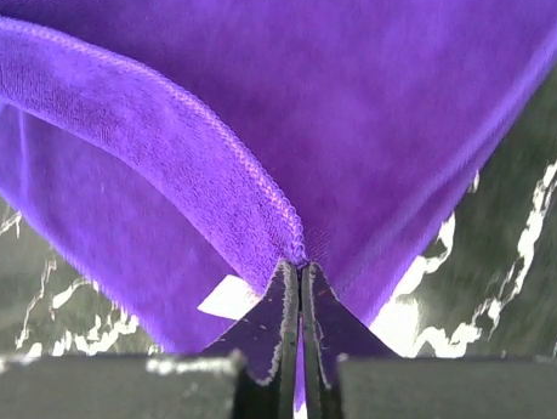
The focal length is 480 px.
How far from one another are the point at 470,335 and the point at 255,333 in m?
0.185

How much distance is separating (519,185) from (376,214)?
7.2 cm

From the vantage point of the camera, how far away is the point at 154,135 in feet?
0.691

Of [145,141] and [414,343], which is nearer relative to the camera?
[145,141]

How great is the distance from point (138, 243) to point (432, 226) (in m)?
0.177

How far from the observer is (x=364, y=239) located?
0.249m

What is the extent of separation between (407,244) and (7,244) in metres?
0.273

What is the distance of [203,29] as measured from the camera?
27.5 cm

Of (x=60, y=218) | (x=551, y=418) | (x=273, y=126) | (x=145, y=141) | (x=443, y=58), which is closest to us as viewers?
(x=551, y=418)

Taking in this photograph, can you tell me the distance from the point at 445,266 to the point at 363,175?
0.064 m

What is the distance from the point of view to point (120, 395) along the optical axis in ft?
0.108

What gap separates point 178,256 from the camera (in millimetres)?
292

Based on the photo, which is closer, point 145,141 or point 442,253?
point 145,141

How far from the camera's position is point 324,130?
0.255 m

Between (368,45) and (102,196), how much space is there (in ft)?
0.614

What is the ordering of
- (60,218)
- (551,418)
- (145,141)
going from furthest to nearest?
(60,218)
(145,141)
(551,418)

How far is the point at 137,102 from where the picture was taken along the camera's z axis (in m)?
0.210

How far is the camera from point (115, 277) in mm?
307

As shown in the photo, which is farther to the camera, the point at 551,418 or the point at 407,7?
the point at 407,7

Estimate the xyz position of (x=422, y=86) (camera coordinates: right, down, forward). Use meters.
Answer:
(0.074, -0.063, 0.241)

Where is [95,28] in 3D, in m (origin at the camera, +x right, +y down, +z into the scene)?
(-0.107, -0.105, 0.282)

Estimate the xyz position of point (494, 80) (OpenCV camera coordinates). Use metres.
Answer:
(0.108, -0.064, 0.231)

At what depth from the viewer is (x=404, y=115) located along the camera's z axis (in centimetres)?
24.3
